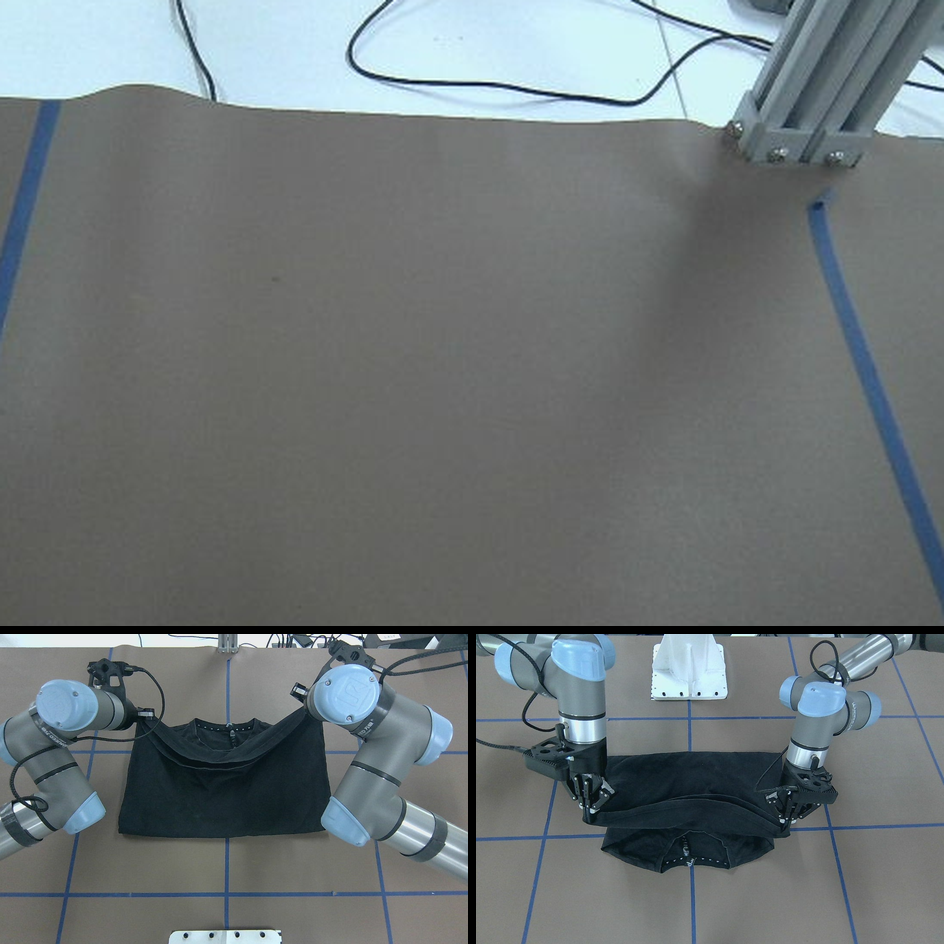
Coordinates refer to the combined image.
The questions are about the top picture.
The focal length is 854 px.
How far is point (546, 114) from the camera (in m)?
0.634
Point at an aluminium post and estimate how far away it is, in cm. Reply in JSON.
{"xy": [819, 81], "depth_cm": 41.9}
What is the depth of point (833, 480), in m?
0.371
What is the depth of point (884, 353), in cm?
40.8
